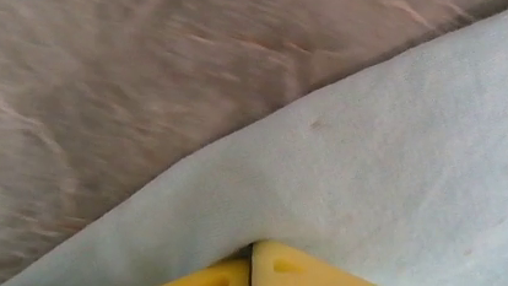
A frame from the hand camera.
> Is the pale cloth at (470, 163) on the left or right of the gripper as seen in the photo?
right
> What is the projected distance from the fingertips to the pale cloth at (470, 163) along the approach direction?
about 0.8 centimetres
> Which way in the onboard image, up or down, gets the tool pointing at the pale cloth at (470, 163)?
up
